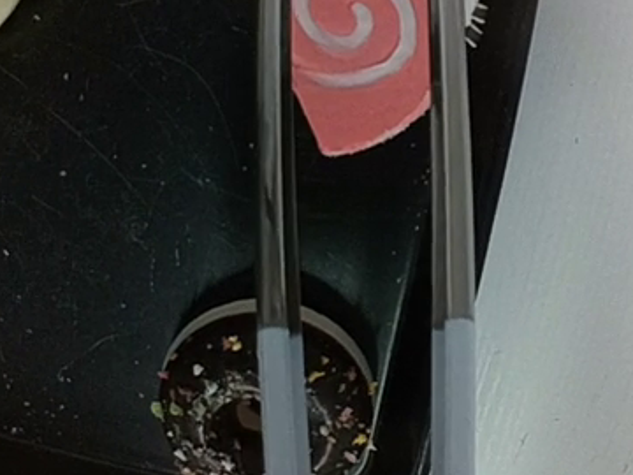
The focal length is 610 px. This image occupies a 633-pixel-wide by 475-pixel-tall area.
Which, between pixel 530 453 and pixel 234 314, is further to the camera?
pixel 530 453

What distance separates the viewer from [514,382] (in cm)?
20.0

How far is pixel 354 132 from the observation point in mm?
146

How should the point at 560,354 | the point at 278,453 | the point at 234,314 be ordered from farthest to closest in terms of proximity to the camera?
1. the point at 560,354
2. the point at 234,314
3. the point at 278,453

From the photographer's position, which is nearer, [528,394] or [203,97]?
[203,97]

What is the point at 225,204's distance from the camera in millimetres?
187

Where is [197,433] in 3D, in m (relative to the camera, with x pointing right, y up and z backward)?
(-0.036, -0.058, -0.172)

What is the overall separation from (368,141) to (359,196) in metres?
0.04

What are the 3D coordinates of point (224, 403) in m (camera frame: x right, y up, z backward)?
(-0.027, -0.048, -0.170)

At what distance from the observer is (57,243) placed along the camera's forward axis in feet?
0.63

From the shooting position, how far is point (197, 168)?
0.606ft

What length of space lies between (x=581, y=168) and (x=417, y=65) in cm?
7.4

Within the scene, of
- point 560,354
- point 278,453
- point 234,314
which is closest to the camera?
point 278,453

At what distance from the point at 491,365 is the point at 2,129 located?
0.605 ft

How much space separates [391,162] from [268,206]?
0.10 m

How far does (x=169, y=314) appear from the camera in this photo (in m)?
0.20

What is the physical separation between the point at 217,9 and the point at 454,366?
138 mm

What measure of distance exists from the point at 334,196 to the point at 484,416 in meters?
0.10

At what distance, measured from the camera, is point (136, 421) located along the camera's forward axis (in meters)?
0.21

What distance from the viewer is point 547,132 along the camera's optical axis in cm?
17.8

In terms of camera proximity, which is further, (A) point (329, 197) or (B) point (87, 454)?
(B) point (87, 454)

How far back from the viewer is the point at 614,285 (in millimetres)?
189

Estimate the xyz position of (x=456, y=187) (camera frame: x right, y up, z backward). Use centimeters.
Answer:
(2.0, 0.7, -8.4)
